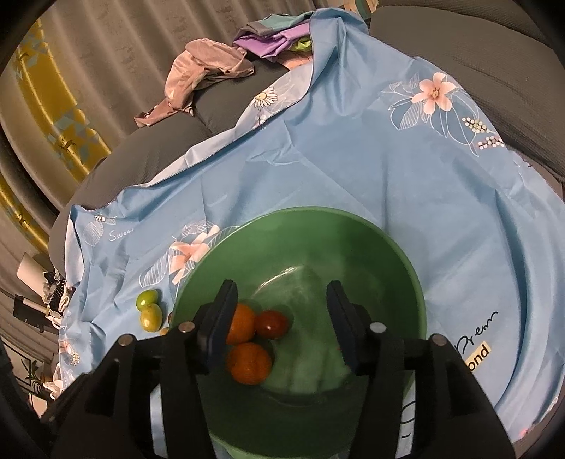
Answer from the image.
Which one is farther, camera-wise: the floral blue cloth near (367, 131) or the green bowl? Answer in a sentence. It would be the floral blue cloth.
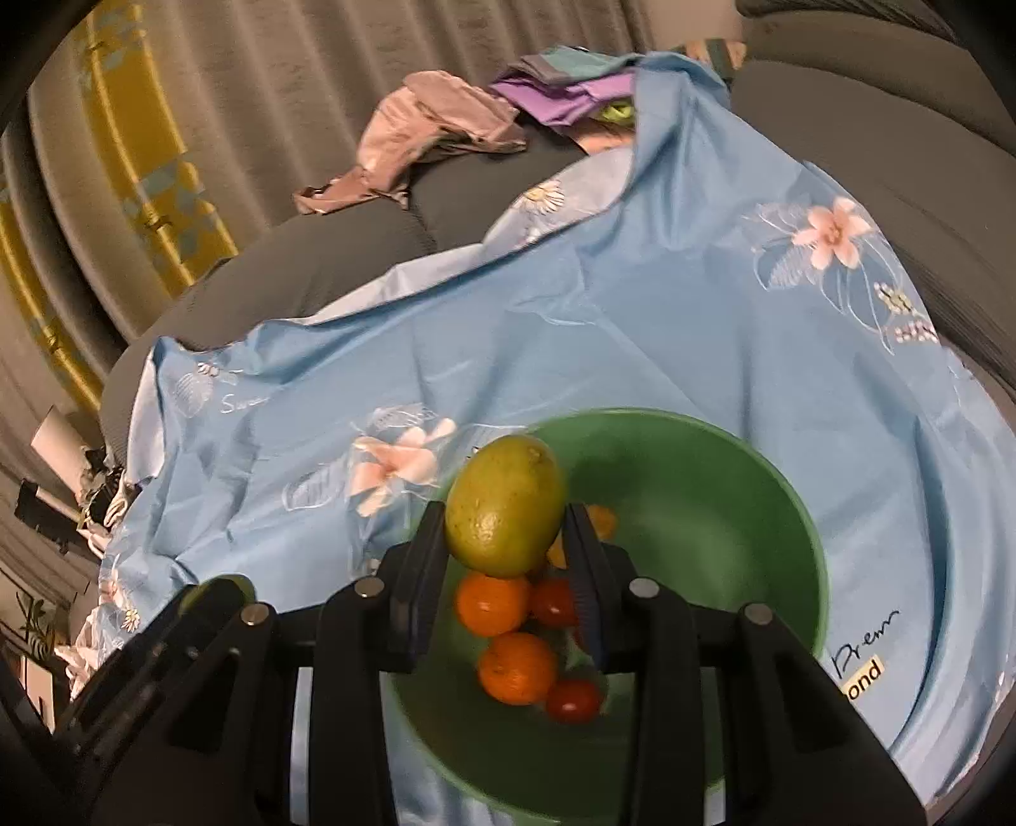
Which one is farther, camera-wise: the floral blue cloth near (724, 288) or the green bowl? Answer in a sentence. It would be the floral blue cloth.
